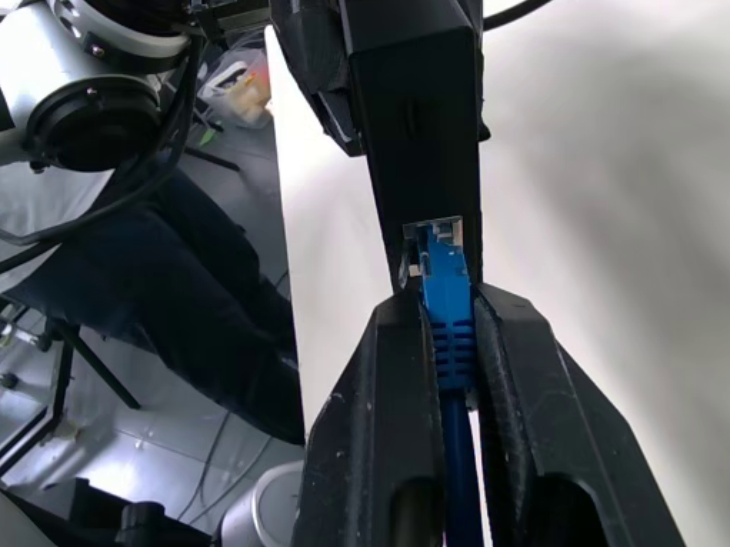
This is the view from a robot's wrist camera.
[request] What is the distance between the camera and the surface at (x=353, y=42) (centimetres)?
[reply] 8.7
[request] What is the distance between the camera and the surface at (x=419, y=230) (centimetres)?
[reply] 10.4
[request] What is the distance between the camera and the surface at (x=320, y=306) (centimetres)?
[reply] 29.9
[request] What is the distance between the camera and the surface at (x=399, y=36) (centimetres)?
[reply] 8.6
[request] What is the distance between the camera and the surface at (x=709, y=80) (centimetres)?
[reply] 22.4
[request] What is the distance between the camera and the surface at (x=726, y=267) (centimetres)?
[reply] 18.2
